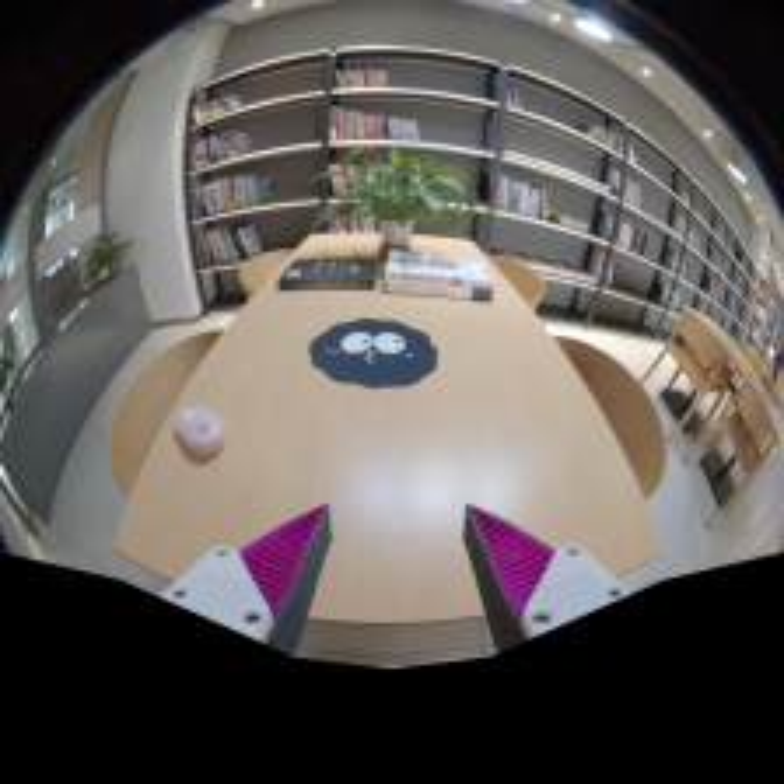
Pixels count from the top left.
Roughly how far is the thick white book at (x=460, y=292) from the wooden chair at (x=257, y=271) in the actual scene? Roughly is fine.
Close to 761 mm.

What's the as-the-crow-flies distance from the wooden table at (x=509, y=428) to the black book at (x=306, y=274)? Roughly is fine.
It's about 607 mm.

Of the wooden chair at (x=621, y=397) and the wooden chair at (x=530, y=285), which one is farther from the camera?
Probably the wooden chair at (x=530, y=285).

